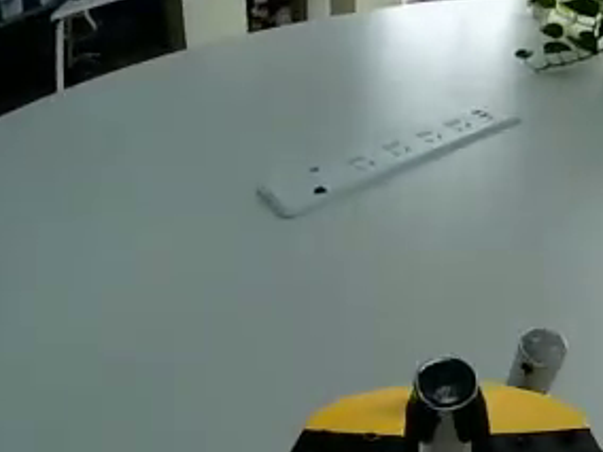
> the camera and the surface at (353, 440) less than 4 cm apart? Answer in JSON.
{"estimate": false}
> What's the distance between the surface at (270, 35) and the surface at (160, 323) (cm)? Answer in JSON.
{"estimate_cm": 71.2}
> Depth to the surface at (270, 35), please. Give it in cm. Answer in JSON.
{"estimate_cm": 84.4}
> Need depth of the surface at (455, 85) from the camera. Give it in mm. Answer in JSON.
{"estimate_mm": 543}
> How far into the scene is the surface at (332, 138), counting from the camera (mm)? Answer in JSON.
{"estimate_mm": 452}
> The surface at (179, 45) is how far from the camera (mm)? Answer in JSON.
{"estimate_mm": 2752}
